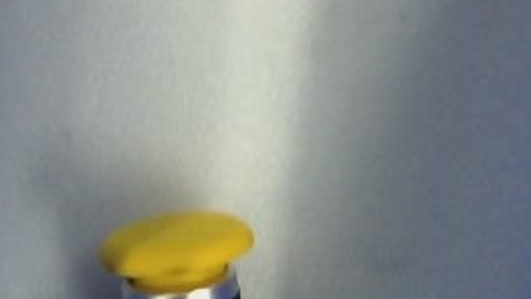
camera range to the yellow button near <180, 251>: 22.5 cm
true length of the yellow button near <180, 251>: 3.5 cm
